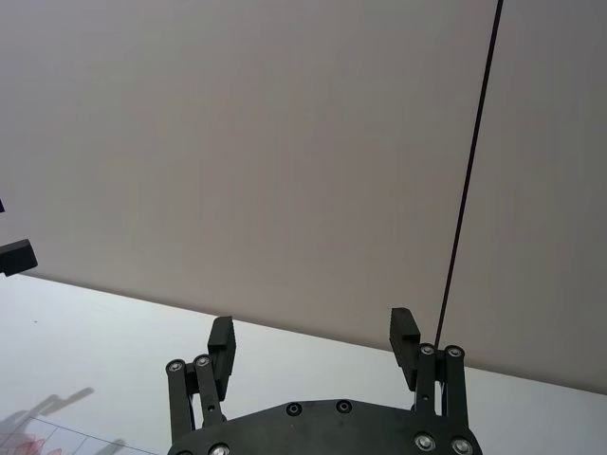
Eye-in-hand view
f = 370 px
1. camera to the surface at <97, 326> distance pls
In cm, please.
47.6 cm.
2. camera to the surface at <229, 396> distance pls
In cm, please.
38.9 cm.
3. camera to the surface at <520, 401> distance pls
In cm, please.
38.2 cm.
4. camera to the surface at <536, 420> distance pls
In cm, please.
36.2 cm.
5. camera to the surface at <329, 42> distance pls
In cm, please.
34.8 cm.
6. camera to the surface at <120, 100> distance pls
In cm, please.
44.0 cm.
